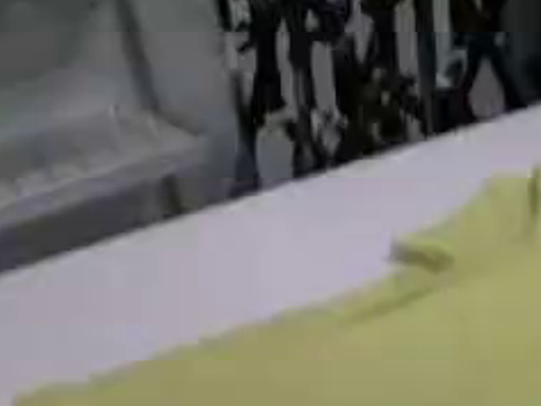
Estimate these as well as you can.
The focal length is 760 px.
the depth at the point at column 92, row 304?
566 millimetres

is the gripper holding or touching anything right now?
no, no gripper in view

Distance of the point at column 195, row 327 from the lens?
512 millimetres

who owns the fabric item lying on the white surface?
i can't tell who owns it from a photo.

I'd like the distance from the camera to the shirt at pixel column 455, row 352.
442 millimetres

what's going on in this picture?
a blurry, tilted view of a yellow-green piece of clothing spread on a white table, with a gray structure and some dark cluttered shapes behind it.

